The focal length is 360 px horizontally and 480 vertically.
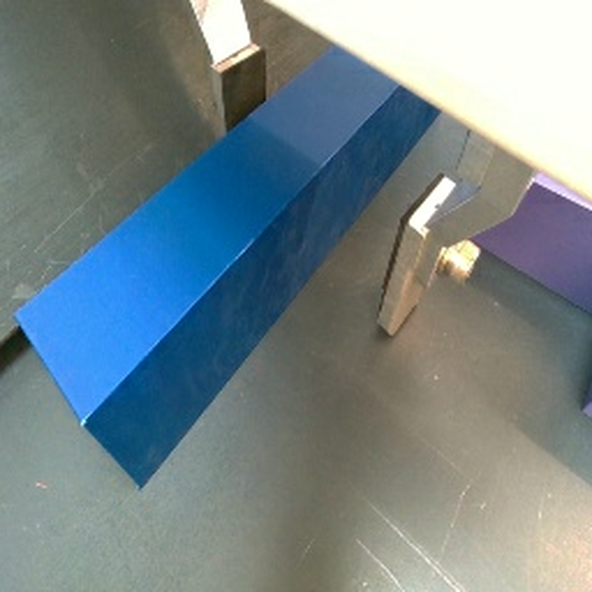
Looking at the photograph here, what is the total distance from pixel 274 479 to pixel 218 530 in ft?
0.062

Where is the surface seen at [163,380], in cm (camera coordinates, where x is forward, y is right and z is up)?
(9.8, -3.4, -1.7)

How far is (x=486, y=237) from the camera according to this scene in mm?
146

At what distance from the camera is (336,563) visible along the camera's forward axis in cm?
9.9

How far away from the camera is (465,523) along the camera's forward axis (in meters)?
0.102

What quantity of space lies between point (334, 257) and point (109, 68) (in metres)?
0.109

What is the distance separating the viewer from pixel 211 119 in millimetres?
171

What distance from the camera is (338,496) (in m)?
0.107

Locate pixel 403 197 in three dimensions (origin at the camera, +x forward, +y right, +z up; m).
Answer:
(0.166, 0.053, 0.035)

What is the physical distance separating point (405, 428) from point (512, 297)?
6.2 centimetres

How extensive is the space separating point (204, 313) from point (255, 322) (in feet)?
0.090

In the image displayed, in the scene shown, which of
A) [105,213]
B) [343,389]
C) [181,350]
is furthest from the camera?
[105,213]

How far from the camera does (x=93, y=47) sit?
0.472 ft

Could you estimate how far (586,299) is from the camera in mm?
131

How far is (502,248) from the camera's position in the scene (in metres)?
0.144

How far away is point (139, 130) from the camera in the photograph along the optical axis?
153 millimetres

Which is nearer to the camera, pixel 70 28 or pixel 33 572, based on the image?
pixel 33 572

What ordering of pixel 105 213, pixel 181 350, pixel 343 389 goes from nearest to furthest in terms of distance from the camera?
pixel 181 350 → pixel 343 389 → pixel 105 213

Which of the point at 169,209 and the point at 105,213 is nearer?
the point at 169,209

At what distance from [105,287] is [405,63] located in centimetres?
8.6

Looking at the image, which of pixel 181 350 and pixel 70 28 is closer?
pixel 181 350

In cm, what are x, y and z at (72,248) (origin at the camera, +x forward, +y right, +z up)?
(13.7, -8.2, 1.4)
